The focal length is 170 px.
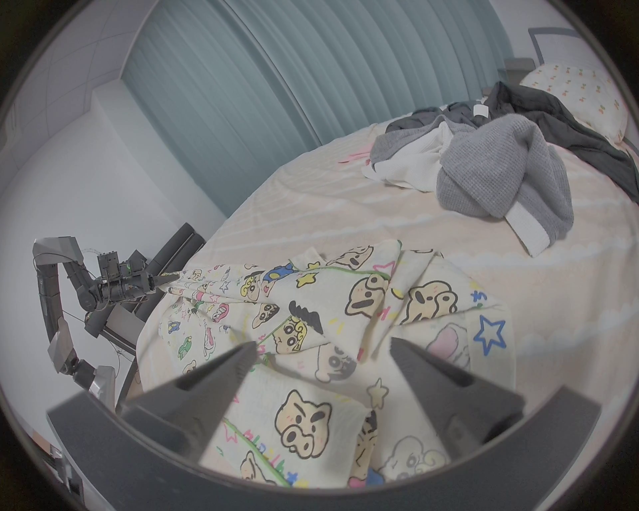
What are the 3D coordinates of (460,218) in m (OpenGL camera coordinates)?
(0.162, 0.043, -0.161)

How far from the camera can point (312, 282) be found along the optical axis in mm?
156

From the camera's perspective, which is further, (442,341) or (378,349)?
(378,349)

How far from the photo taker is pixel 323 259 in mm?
223

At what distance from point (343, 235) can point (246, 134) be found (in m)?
1.667

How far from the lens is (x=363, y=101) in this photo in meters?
0.931

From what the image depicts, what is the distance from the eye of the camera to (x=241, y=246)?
0.444 m

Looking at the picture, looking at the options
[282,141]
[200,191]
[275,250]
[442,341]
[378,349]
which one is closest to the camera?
[442,341]

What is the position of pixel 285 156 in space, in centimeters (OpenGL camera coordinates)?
(-30.3, 90.0, -141.6)

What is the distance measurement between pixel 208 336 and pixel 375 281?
0.834 feet

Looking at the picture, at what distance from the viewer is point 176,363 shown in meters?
0.220

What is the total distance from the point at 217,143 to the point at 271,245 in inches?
70.78

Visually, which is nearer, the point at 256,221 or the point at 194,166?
the point at 256,221

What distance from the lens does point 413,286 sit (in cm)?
12.5

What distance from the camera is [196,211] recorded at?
1847 millimetres

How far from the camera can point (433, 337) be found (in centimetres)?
10.7

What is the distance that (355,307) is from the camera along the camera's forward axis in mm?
119

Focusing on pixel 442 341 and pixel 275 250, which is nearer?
pixel 442 341

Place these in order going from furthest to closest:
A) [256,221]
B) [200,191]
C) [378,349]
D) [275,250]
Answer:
[200,191]
[256,221]
[275,250]
[378,349]

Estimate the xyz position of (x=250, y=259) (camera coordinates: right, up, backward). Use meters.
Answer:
(-0.147, -0.008, -0.355)

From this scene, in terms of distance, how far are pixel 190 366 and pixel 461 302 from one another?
0.341 m

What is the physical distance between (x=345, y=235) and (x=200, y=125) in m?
2.034

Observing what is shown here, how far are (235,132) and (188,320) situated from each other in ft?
5.630
